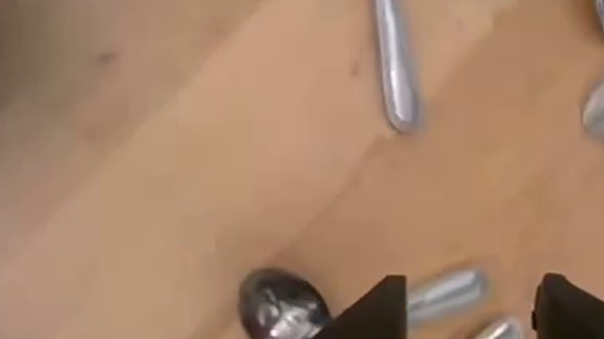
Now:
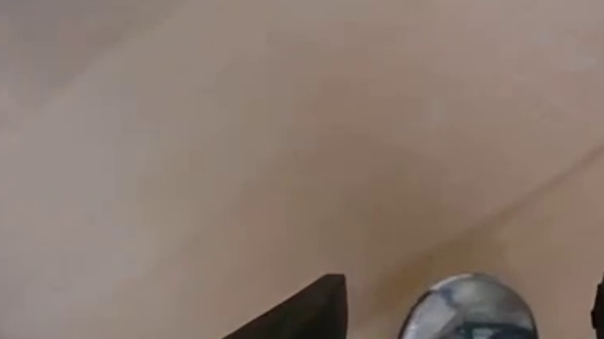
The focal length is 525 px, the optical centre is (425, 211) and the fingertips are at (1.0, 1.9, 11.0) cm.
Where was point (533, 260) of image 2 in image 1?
[322, 258]
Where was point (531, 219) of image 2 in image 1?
[311, 236]
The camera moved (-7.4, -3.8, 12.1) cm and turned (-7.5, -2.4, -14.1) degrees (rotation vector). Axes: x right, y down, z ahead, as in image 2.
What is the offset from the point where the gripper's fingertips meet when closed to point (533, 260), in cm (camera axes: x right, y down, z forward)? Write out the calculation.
Same point in image 1: (322, 258)
Lens distortion: small
With the camera's turn undone = (322, 258) rotated by (7.5, 2.4, 14.1) degrees = (345, 166)
Shift in x = 345 - 533 = -188 px
Pixels from centre = 345 - 425 = -80 px
Depth = (focal length · move right - pixels from centre · move ahead) / shift = (525 · (-7.4) - (-80) · 12.1) / (-188) = (-3885 - (-968)) / (-188) = -2917 / (-188) = 15.5 cm
Right of the camera = (x - centre x) · depth / focal length = (533 - 425) · 15.5 / 525 = 3.2 cm
Down from the camera = (y - centre y) · depth / focal length = (260 - 211) · 15.5 / 525 = 1.4 cm
From the fingertips = (right, down, depth) - fingertips = (3.2, 1.4, 15.5) - (1.0, 1.9, 11.0) = (2.2, -0.5, 4.5) cm
Between the fingers? no
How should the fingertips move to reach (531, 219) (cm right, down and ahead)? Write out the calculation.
Same point in image 1: (311, 236)
Lens distortion: small
With the camera's turn undone = (311, 236) rotated by (7.5, 2.4, 14.1) degrees = (339, 142)
Shift in x = 339 - 531 = -192 px
Pixels from centre = 339 - 425 = -86 px
Depth = (focal length · move right - pixels from centre · move ahead) / shift = (525 · (-7.4) - (-86) · 12.1) / (-192) = (-3885 - (-1040.6)) / (-192) = -2844.4 / (-192) = 14.8 cm
Right of the camera = (x - centre x) · depth / focal length = (531 - 425) · 14.8 / 525 = 3.0 cm
Down from the camera = (y - centre y) · depth / focal length = (219 - 211) · 14.8 / 525 = 0.2 cm
From the fingertips = (right, down, depth) - fingertips = (3.0, 0.2, 14.8) - (1.0, 1.9, 11.0) = (2.0, -1.7, 3.8) cm
Between the fingers? no
